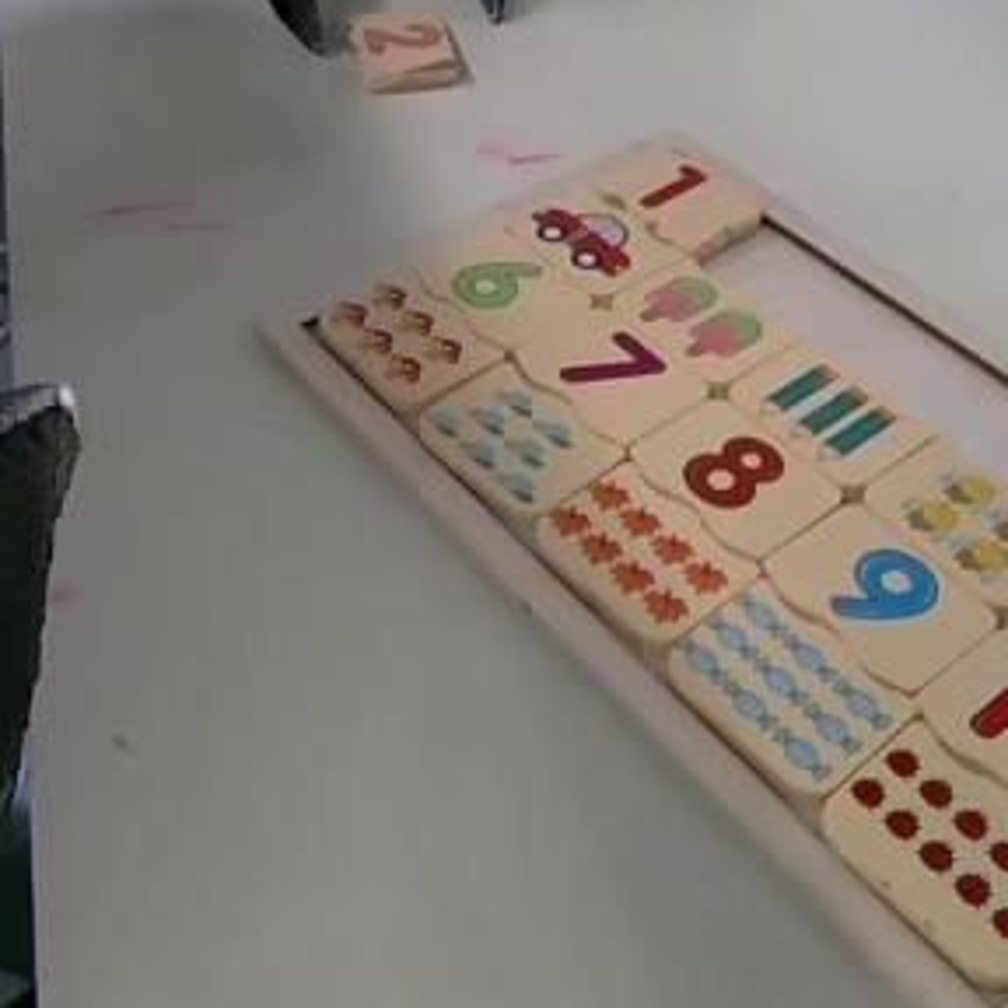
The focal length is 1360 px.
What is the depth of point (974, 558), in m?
0.249
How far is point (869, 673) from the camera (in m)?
0.231
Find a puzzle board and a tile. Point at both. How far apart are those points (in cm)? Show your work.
Puzzle board: pixel (736, 463), depth ≈ 26.7 cm
Tile: pixel (852, 575), depth ≈ 24.6 cm
Difference across the image ≈ 2.5 cm
Depth difference = 26.7 − 24.6 = 2.1 cm
Distance = √(difference across the image² + depth difference²) = √(2.5² + 2.1²) = 3.3 cm
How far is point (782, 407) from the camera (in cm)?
27.8
